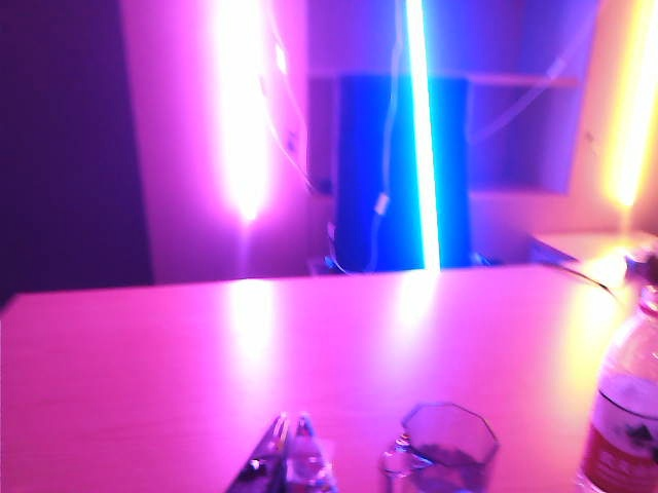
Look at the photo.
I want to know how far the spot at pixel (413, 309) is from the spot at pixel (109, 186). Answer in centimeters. approx. 98.1 centimeters
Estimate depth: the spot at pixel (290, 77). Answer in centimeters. approx. 151.6 centimeters
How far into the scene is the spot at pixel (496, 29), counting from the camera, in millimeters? approx. 1807 millimeters
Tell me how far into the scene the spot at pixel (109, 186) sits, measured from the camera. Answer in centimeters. approx. 135.0 centimeters
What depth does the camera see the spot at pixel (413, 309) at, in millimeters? approx. 859 millimeters
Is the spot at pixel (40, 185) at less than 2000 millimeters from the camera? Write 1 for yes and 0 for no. 1
